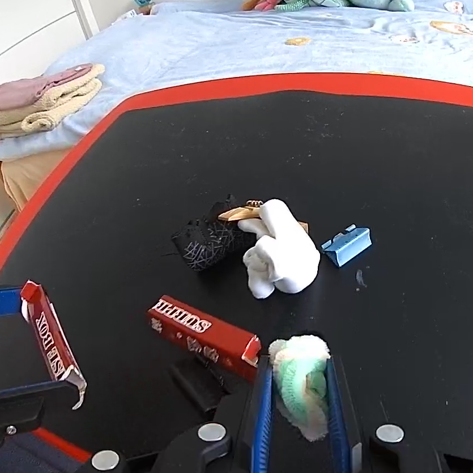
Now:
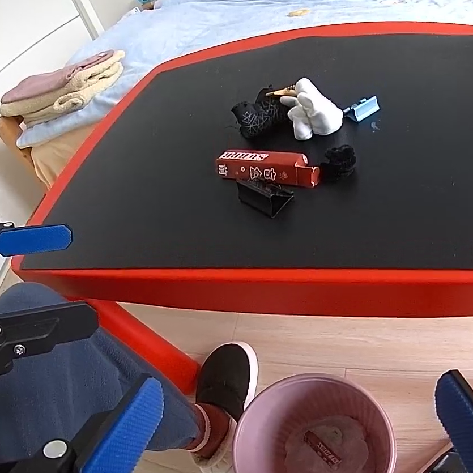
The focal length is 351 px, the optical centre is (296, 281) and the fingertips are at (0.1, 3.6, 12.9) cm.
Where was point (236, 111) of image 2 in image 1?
[178, 241]
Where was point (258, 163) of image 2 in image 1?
[197, 336]
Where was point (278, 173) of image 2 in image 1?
[222, 357]
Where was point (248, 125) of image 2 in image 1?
[192, 262]
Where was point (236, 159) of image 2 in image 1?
[171, 319]
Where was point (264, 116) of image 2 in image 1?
[215, 247]
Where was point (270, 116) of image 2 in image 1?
[223, 246]
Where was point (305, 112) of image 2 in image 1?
[264, 267]
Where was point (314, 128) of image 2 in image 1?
[276, 284]
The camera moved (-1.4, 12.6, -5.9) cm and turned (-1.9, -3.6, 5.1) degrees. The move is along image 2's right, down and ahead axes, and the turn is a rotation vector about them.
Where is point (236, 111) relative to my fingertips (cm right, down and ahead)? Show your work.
Match in image 1: (178, 241)
Lens distortion: too large to triangulate
Estimated depth ≈ 28.8 cm
Right of the camera ≈ -5.4 cm
Down from the camera ≈ -15.4 cm
From the fingertips = (right, down, depth) − fingertips = (-5.4, -15.4, 28.8) − (0.1, 3.6, 12.9) = (-5.5, -19.0, 15.9) cm
Between the fingers? no
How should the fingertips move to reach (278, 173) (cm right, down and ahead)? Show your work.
Match in image 1: (222, 357)
Lens distortion: small
Corrected for the turn = (222, 357) rotated by (1.9, 3.6, -5.1) degrees = (252, 349)
Parallax in y = 349 − 173 = 176 px
Pixels from centre = 349 − 281 = 68 px
Depth = (focal length × move down − pixels from centre × move ahead) ÷ parallax = (351 × 12.6 − 68 × (-5.9)) ÷ 176 = (4422.6 − (-401.2)) ÷ 176 = 4823.8 ÷ 176 = 27.4 cm
Right of the camera ≈ -1.4 cm
Down from the camera ≈ -8.7 cm
From the fingertips = (right, down, depth) − fingertips = (-1.4, -8.7, 27.4) − (0.1, 3.6, 12.9) = (-1.5, -12.3, 14.5) cm
Between the fingers? no
